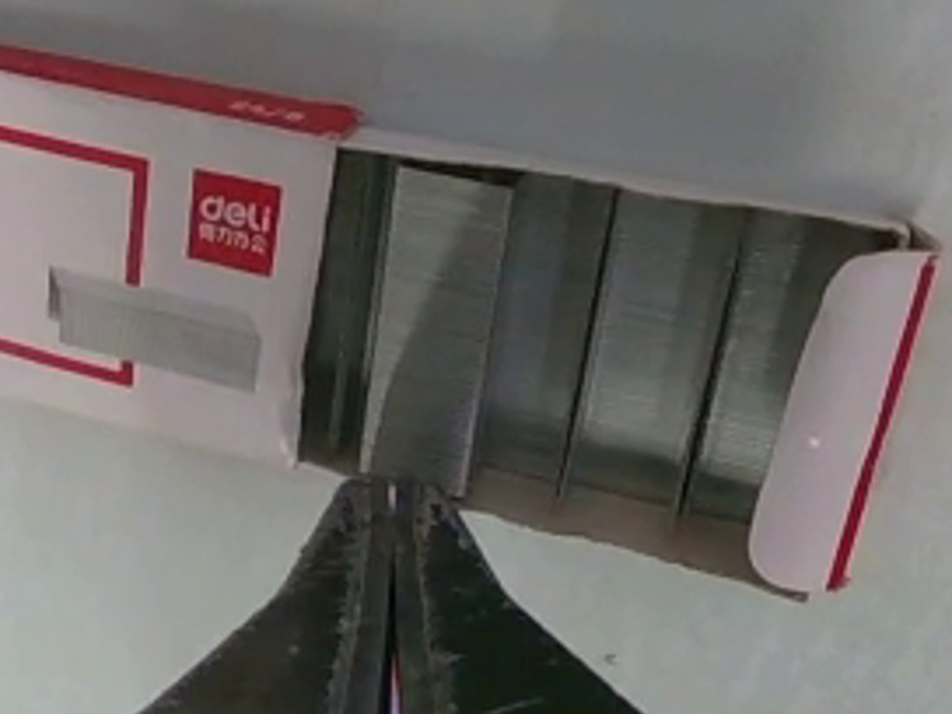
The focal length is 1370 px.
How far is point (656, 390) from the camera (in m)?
0.14
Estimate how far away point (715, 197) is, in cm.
13.3
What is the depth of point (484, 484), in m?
0.15
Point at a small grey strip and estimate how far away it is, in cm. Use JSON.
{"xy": [152, 327], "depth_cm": 14.9}
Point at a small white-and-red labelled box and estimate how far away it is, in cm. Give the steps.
Pixel: (96, 239)
Edges: (281, 462), (363, 129)
Apparent size = sqrt((363 - 281)^2 + (462 - 129)^2) = 343 px
Real size: about 3.7 cm
Depth = focal length * real size / apparent size = 1370 * 3.7 / 343 = 14.8 cm
